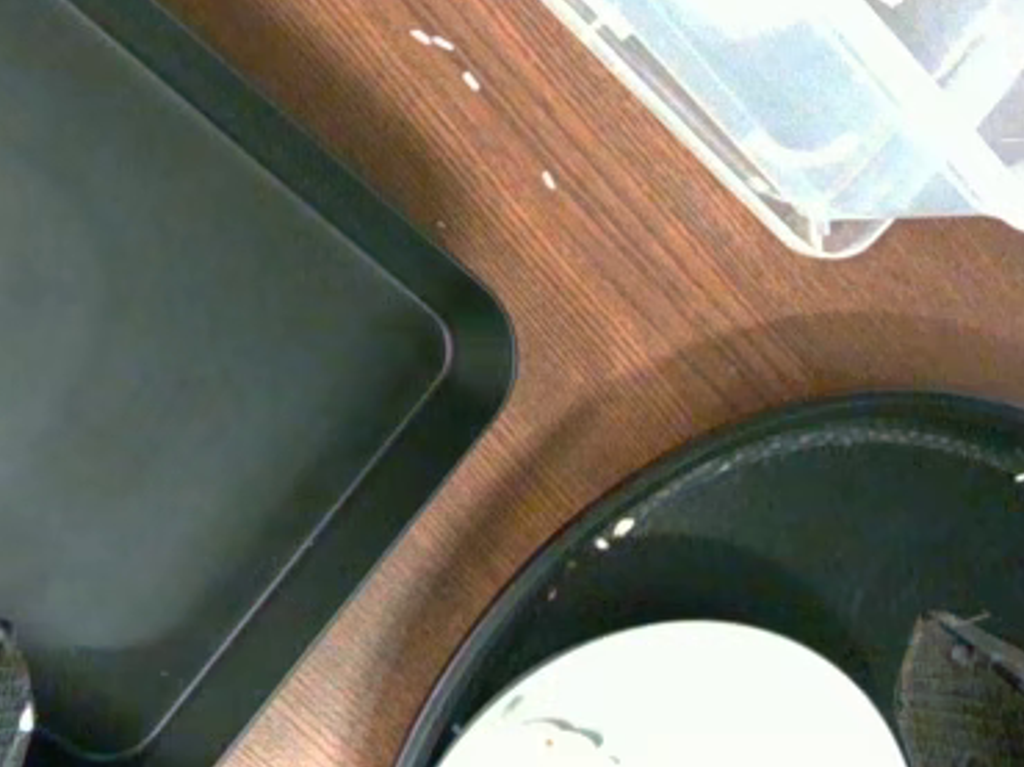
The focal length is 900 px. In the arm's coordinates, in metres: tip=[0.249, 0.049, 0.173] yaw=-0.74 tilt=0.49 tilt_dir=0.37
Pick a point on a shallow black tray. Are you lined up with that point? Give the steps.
Shallow black tray: at (112, 447)
Where the gripper would land: (328, 445)
Gap right in the picture ≈ -0.062 m
Gap up in the picture ≈ 0.001 m
Picture right, in the arm's axes = (cos(yaw), sin(yaw)) = (cos(-0.74), sin(-0.74)) = (0.738, -0.674)
Picture up, in the arm's axes = (-sin(yaw), cos(yaw)) = (0.674, 0.738)
Move = gap right · picture right + gap up · picture up = -0.062 · (0.738, -0.674) + 0.001 · (0.674, 0.738) = (-0.045, 0.043) m
Goal = tip + move = (0.249, 0.049) + (-0.045, 0.043) = (0.204, 0.092) m
Length of the move = √((-0.045)² + 0.043²) = 0.062 m
Lined up (within 0.02 m)? 0.062 ≥ 0.02, so no
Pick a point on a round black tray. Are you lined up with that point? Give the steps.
Round black tray: at (867, 510)
Where the gripper would land: (328, 445)
Gap right in the picture ≈ 0.189 m
Gap up in the picture ≈ -0.026 m
Picture right, in the arm's axes = (cos(yaw), sin(yaw)) = (cos(-0.74), sin(-0.74)) = (0.738, -0.674)
Picture up, in the arm's axes = (-sin(yaw), cos(yaw)) = (0.674, 0.738)
Move = gap right · picture right + gap up · picture up = 0.189 · (0.738, -0.674) + (-0.026) · (0.674, 0.738) = (0.122, -0.147) m
Goal = tip + move = (0.249, 0.049) + (0.122, -0.147) = (0.371, -0.098) m
Length of the move = √(0.122² + (-0.147)²) = 0.191 m
Lined up (within 0.02 m)? 0.191 ≥ 0.02, so no
